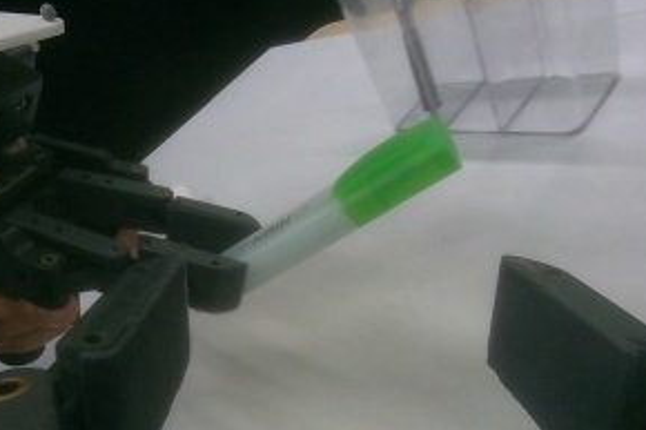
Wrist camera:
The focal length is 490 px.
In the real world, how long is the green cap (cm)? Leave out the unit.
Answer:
4.2
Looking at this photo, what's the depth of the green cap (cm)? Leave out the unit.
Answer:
15.9
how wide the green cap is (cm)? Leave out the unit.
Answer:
2.1
